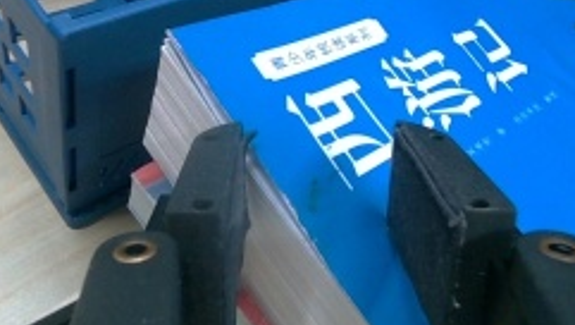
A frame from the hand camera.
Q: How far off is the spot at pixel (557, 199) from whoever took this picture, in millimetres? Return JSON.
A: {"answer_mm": 128}
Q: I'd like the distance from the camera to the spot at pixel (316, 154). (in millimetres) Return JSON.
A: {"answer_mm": 103}
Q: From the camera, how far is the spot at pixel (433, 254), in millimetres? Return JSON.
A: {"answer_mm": 79}
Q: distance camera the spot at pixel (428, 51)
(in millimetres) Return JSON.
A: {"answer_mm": 150}
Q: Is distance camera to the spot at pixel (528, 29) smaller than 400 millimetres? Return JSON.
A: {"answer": true}
